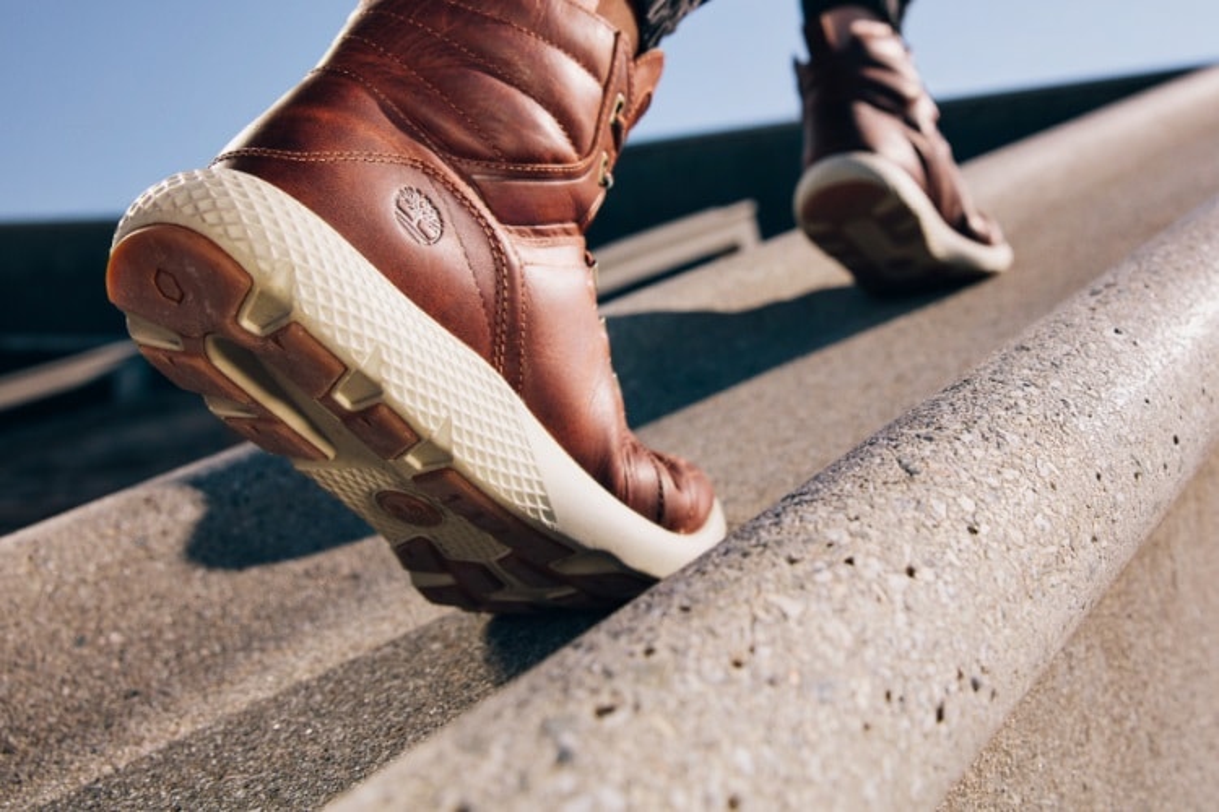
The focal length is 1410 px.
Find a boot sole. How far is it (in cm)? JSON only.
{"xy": [376, 403], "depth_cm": 55.5}
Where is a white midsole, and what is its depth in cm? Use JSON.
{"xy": [413, 362], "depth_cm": 56.5}
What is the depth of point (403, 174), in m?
0.578
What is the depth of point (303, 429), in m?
0.562
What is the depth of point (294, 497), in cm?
87.1
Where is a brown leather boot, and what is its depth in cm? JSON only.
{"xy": [883, 166], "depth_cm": 88.5}
